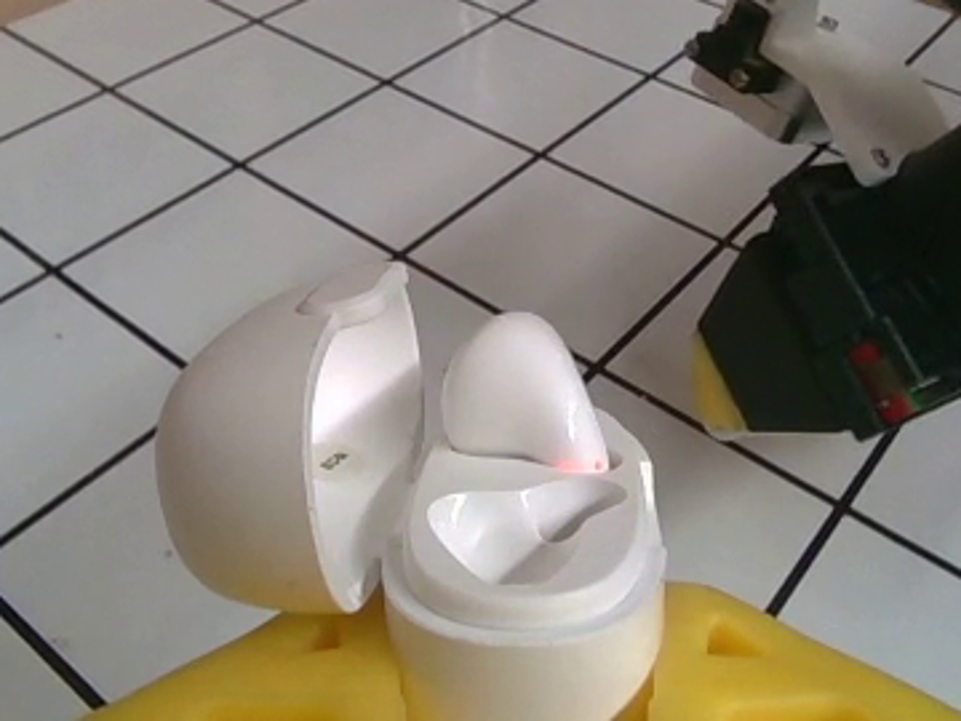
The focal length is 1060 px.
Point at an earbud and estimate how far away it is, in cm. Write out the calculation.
Position in the image: (519, 391)
Endpoints: (446, 372), (587, 400)
Size in the image = √((587 - 446)² + (400 - 372)²) = 144 px
True size ≈ 1.3 cm
Depth = focal length × true size / size in the image = 1060 × 1.3 / 144 = 9.6 cm
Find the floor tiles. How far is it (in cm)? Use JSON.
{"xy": [49, 169], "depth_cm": 48.1}
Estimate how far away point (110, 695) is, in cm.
29.4
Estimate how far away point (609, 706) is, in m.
0.072
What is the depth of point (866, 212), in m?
0.267
